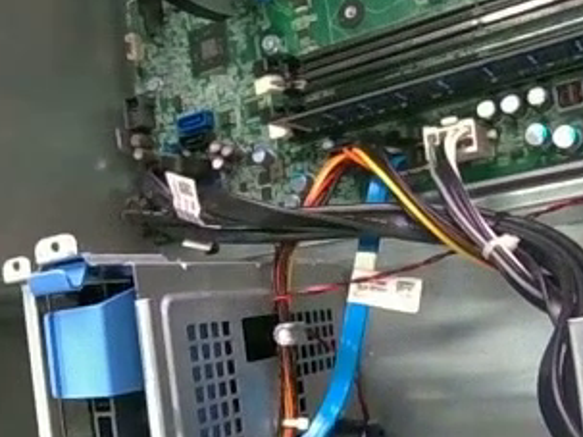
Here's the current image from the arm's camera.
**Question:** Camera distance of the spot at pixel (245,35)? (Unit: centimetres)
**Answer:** About 36.0 cm.

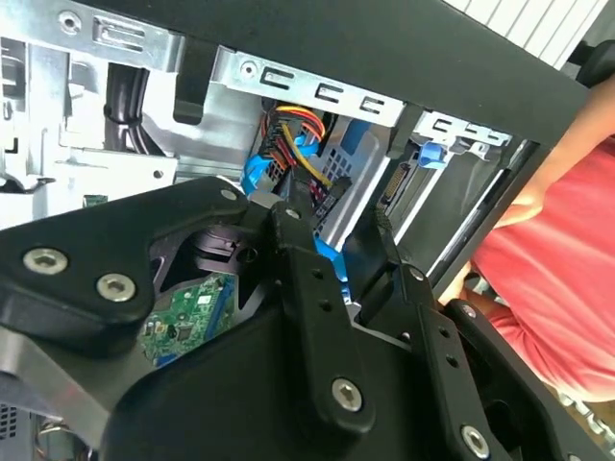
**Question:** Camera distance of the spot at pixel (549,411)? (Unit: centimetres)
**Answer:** About 8.4 cm.

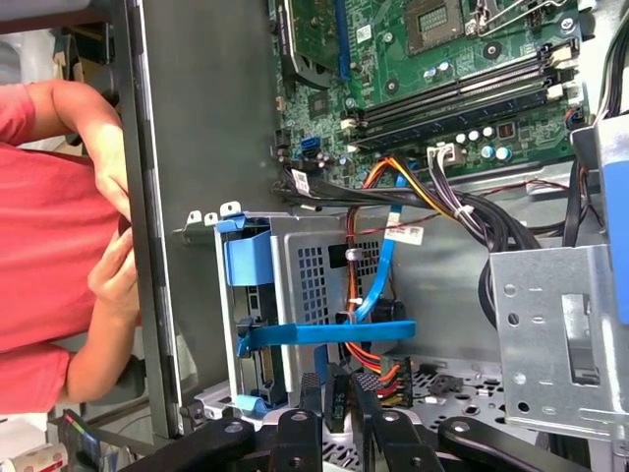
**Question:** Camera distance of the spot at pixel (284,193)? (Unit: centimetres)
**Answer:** About 31.0 cm.

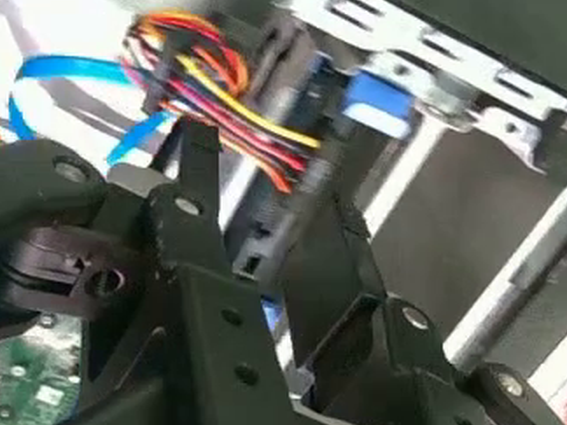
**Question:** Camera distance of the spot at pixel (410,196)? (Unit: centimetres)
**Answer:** About 32.1 cm.

